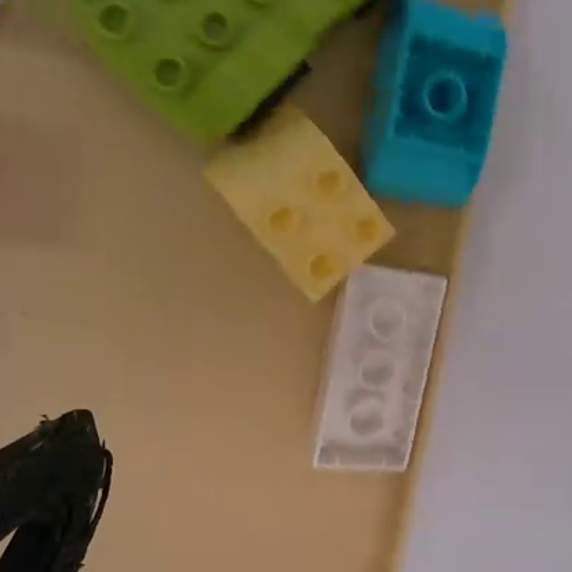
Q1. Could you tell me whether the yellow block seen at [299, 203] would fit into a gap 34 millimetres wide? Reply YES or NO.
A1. NO

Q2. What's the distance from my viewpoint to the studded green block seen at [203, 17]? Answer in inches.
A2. I'd say 5.1 inches.

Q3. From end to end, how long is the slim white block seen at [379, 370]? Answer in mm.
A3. Probably 64 millimetres.

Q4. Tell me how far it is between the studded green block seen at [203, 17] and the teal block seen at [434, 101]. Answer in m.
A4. approx 0.066 metres

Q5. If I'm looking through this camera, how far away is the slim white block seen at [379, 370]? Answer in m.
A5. Close to 0.169 metres.

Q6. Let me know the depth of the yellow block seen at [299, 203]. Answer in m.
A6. It's about 0.145 metres away.

